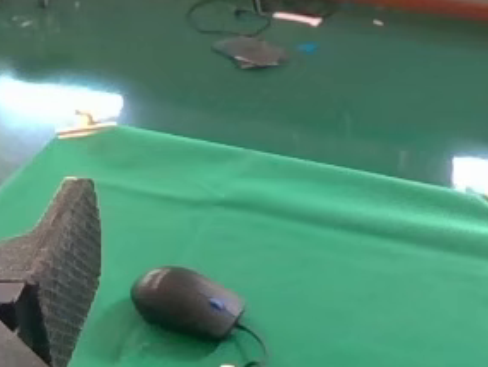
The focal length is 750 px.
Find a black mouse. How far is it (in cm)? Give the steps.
Pixel: (184, 304)
Edges: (133, 284), (237, 319)
Apparent size = sqrt((237 - 133)^2 + (319 - 284)^2) = 110 px
Actual size ≈ 10.2 cm
Depth = focal length * actual size / apparent size = 750 * 10.2 / 110 = 69.5 cm
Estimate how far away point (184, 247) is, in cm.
78.4
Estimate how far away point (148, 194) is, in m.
0.856
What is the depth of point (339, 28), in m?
3.320
